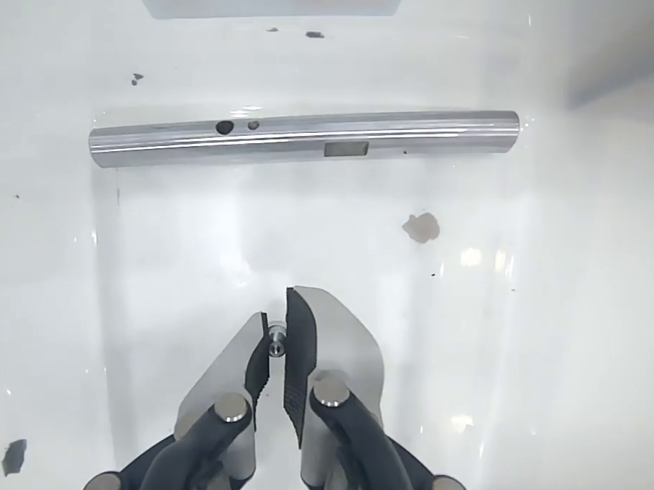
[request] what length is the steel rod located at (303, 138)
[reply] 16.6 centimetres
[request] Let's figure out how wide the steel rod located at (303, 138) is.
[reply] 1.6 centimetres
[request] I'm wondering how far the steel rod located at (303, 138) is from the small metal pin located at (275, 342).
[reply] 7.7 centimetres
